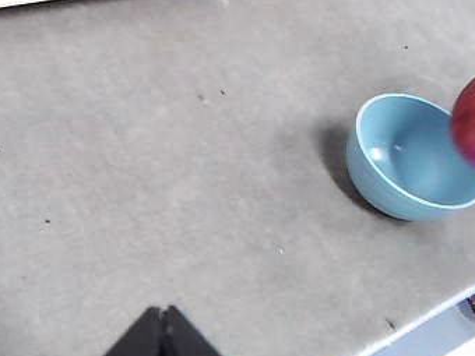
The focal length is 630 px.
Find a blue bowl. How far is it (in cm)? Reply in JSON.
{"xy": [407, 166], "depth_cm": 58.2}
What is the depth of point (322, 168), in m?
0.57
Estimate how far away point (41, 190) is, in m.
0.48
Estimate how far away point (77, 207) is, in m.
0.48
